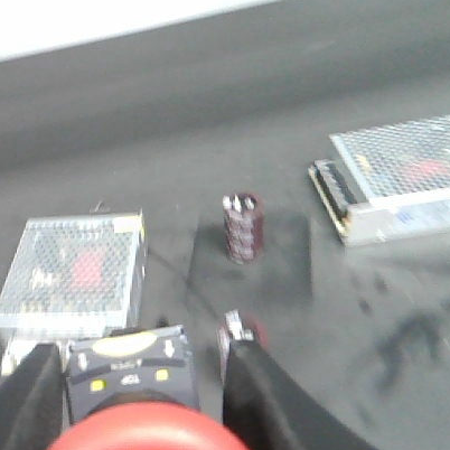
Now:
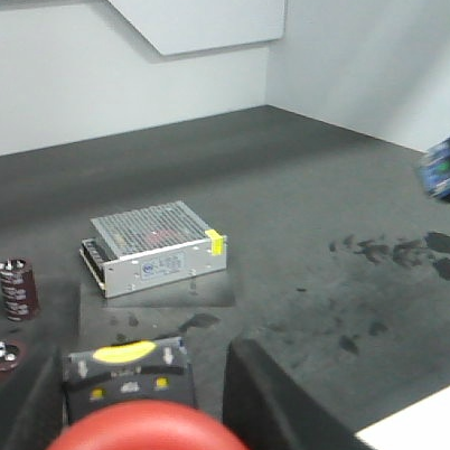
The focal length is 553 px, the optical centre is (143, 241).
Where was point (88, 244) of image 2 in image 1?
[324, 168]
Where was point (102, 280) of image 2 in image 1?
[341, 220]
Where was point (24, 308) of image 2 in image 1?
[249, 252]
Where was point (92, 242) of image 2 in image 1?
[329, 165]
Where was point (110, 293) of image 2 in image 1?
[352, 242]
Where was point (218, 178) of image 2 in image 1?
out of view
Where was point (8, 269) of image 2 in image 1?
[236, 209]
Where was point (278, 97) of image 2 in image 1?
out of view
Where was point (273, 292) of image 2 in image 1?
out of view
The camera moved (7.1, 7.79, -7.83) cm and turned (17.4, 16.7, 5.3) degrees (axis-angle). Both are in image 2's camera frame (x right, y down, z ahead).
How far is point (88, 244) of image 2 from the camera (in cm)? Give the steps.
In image 1: (324, 168)
Lens distortion: small
Corrected for the turn = (324, 168) rotated by (-17.4, -16.7, -5.3) degrees = (157, 329)
Disparity in y = 329 - 244 = 85 px
Pixels from centre = 329 - 241 = 88 px
Depth = (focal length × move down - pixels from centre × move ahead) / disparity = (553 × 7.79 - 88 × (-7.83)) / 85 = (4307.87 - (-689.04)) / 85 = 4996.91 / 85 = 58.8 cm
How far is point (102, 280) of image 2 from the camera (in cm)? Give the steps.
In image 1: (341, 220)
Lens distortion: small
Corrected for the turn = (341, 220) rotated by (-17.4, -16.7, -5.3) degrees = (179, 378)
Disparity in y = 378 - 280 = 98 px
Pixels from centre = 378 - 241 = 137 px
Depth = (focal length × move down - pixels from centre × move ahead) / disparity = (553 × 7.79 - 137 × (-7.83)) / 98 = (4307.87 - (-1072.71)) / 98 = 5380.58 / 98 = 54.9 cm
